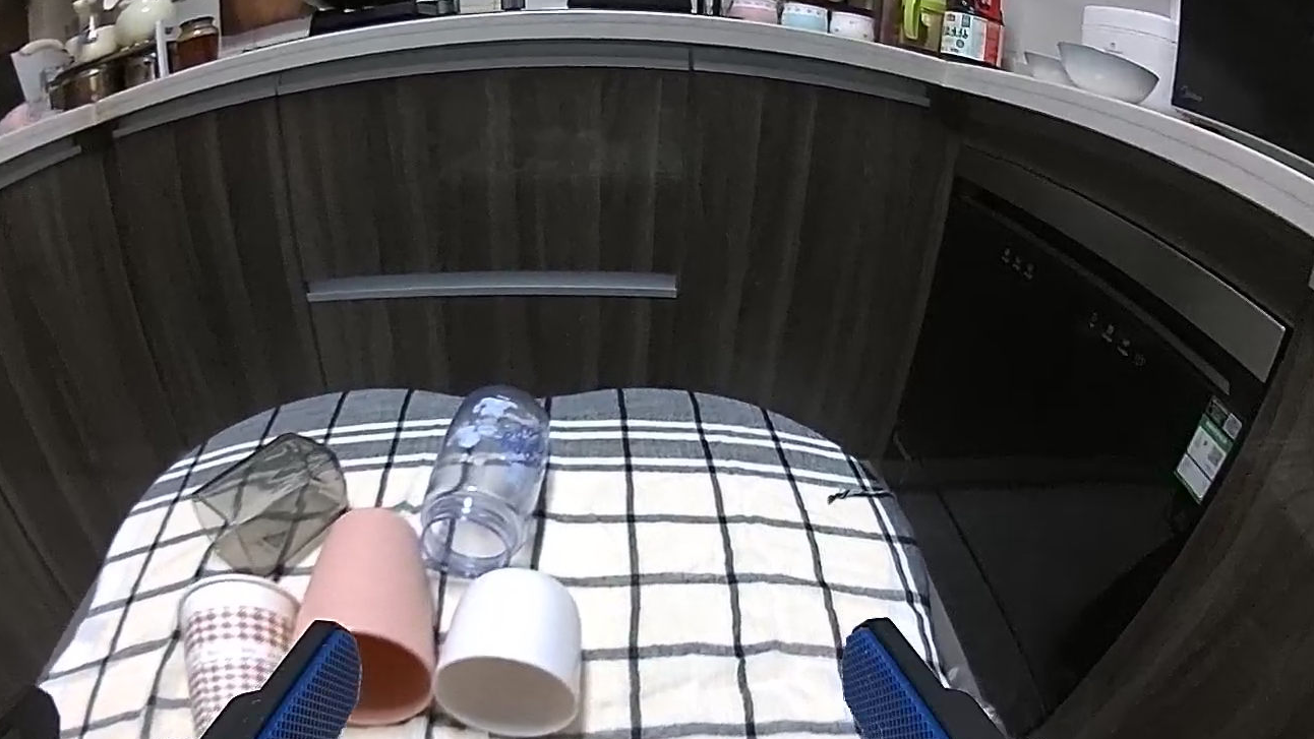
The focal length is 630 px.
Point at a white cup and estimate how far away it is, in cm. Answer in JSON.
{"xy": [509, 664], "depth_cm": 25.9}
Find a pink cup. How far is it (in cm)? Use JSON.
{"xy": [367, 580], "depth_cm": 28.7}
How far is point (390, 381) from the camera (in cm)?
102.0
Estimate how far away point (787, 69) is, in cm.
71.9
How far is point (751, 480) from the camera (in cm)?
45.9
